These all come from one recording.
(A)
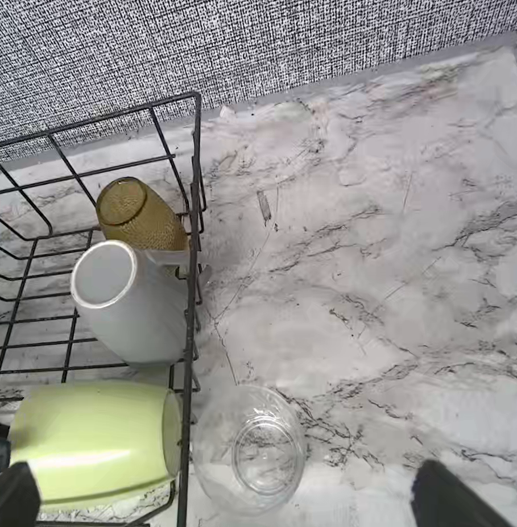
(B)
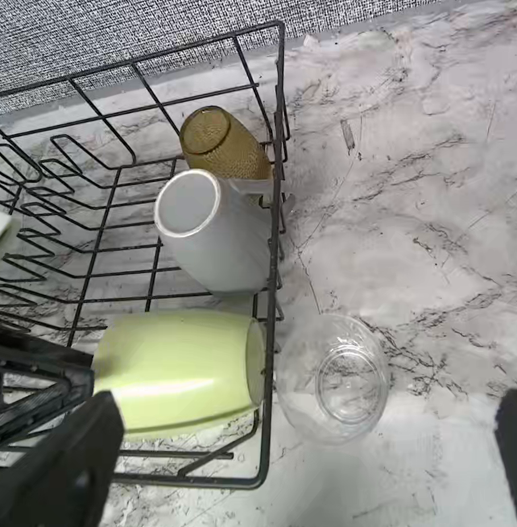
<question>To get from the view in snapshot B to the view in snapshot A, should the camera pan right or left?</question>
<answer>right</answer>
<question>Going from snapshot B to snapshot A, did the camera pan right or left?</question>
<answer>right</answer>
